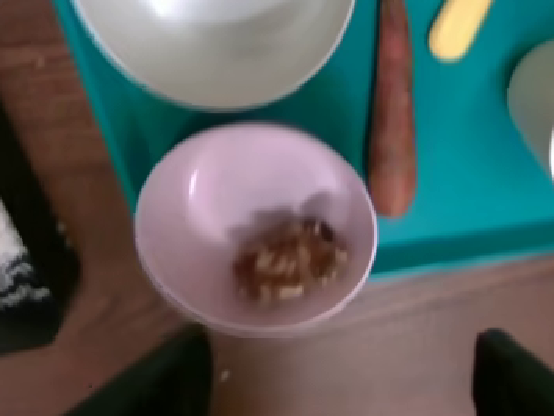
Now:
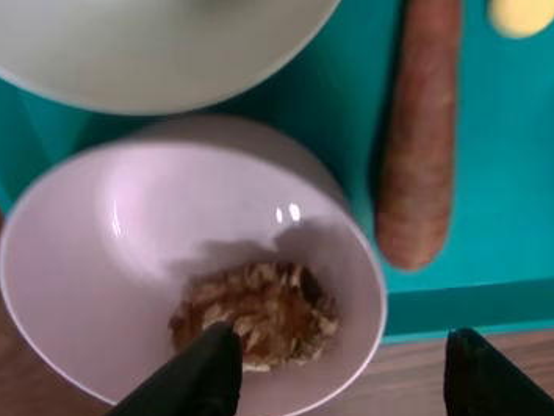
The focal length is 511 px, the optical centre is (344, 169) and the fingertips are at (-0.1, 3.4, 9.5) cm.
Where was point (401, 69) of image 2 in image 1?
[377, 82]
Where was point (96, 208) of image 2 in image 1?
[188, 183]
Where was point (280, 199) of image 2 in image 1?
[306, 173]
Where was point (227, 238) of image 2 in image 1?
[269, 206]
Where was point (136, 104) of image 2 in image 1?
[222, 103]
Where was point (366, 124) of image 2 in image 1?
[359, 121]
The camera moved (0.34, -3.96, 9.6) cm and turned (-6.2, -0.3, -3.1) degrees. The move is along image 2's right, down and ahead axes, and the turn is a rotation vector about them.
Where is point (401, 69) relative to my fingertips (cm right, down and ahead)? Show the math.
Match in image 1: (377, 82)
Lens distortion: small
With the camera's turn undone = (377, 82) rotated by (6.2, 0.3, 3.1) degrees = (387, 26)
Parallax in y = 26 - 69 = -43 px
Pixels from centre = 26 - 169 = -143 px
Depth = (focal length * move down - pixels from centre * move ahead) / parallax = (511 * (-3.96) - (-143) * 9.6) / (-43) = (-2023.56 - (-1372.8)) / (-43) = -650.76 / (-43) = 15.1 cm
Right of the camera = (x - centre x) * depth / focal length = (401 - 344) * 15.1 / 511 = 1.7 cm
Down from the camera = (y - centre y) * depth / focal length = (69 - 169) * 15.1 / 511 = -3.0 cm
Offset = (right, down, depth) - fingertips = (1.7, -3.0, 15.1) - (-0.1, 3.4, 9.5) = (1.8, -6.4, 5.6) cm
Between the fingers? no
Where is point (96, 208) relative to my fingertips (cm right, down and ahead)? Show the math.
Match in image 1: (188, 183)
Lens distortion: small
With the camera's turn undone = (188, 183) rotated by (6.2, 0.3, 3.1) degrees = (191, 119)
Parallax in x = 191 - 96 = 95 px
Pixels from centre = 191 - 344 = -153 px
Depth = (focal length * move right - pixels from centre * move ahead) / parallax = (511 * 0.34 - (-153) * 9.6) / 95 = (173.74 - (-1468.8)) / 95 = 1642.54 / 95 = 17.3 cm
Right of the camera = (x - centre x) * depth / focal length = (96 - 344) * 17.3 / 511 = -8.4 cm
Down from the camera = (y - centre y) * depth / focal length = (208 - 169) * 17.3 / 511 = 1.3 cm
Offset = (right, down, depth) - fingertips = (-8.4, 1.3, 17.3) - (-0.1, 3.4, 9.5) = (-8.3, -2.1, 7.8) cm
Between the fingers? no
